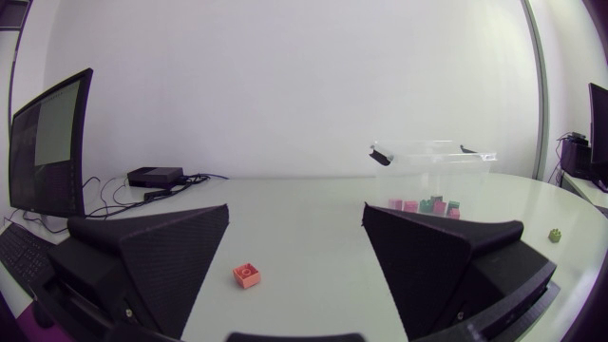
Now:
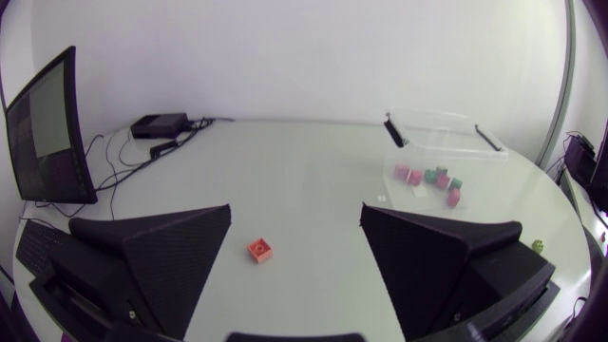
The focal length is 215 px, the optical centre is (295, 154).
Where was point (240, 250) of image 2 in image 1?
[226, 277]
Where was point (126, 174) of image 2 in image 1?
[118, 209]
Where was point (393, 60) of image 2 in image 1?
[376, 110]
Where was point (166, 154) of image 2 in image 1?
[160, 199]
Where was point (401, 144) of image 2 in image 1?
[387, 162]
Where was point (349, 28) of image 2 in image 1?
[333, 84]
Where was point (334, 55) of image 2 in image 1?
[322, 111]
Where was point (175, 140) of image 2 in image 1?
[169, 189]
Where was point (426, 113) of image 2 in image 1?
[409, 143]
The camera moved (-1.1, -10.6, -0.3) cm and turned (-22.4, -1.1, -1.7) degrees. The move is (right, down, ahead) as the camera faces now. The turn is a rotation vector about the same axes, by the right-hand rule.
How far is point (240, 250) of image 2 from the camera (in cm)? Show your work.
Same point in image 1: (226, 277)
Lens distortion: too large to triangulate
Depth ~ 35.5 cm
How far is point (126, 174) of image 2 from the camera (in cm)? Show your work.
Same point in image 1: (118, 209)
Lens distortion: too large to triangulate
Depth ~ 52.8 cm
